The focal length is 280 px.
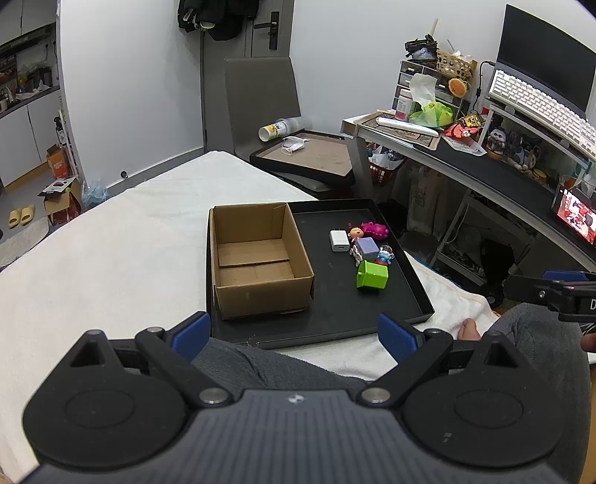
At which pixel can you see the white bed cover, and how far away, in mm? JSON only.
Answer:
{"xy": [111, 253], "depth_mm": 551}

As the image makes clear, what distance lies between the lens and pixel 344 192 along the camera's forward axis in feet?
2.892

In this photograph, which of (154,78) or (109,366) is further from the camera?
(154,78)

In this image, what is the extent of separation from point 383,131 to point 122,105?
152.7 centimetres

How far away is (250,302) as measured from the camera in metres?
0.423

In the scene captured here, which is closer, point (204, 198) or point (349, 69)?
point (204, 198)

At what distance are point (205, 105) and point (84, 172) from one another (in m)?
0.930

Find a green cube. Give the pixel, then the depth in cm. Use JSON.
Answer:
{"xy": [372, 275], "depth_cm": 50.8}

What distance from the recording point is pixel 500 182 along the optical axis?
0.489m

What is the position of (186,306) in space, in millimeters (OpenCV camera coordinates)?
(-200, 106, 472)

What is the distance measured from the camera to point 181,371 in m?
0.067

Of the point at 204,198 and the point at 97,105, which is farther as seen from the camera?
the point at 97,105

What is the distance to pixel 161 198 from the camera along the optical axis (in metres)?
0.718

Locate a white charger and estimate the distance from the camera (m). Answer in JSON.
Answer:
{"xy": [339, 240], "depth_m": 0.605}

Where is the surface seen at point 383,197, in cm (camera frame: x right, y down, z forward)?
(35.0, -20.6, 106.2)

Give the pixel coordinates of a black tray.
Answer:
[372,320]

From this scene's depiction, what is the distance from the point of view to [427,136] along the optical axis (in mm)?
601

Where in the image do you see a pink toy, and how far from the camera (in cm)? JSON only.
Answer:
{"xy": [374, 230], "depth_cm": 62.4}

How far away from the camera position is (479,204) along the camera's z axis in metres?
0.722

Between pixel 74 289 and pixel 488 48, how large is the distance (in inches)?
52.12

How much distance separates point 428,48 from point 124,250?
1049mm

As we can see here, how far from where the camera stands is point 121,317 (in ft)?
1.426

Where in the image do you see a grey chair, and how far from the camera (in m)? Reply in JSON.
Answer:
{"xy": [260, 100], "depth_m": 1.040}
